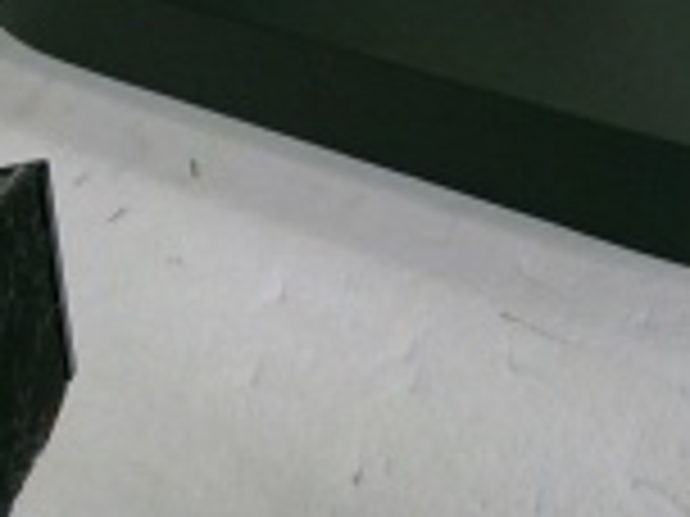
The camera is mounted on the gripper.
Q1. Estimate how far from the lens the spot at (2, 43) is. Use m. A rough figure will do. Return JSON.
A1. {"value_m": 0.25}

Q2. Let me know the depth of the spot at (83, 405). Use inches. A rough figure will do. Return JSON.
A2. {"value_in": 7}

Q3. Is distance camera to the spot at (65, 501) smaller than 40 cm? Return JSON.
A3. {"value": true}

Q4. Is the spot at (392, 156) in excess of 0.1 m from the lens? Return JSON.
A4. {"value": true}

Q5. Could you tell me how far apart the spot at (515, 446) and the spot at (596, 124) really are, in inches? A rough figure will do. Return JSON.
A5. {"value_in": 2}

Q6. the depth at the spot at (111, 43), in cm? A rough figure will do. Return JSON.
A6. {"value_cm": 23}

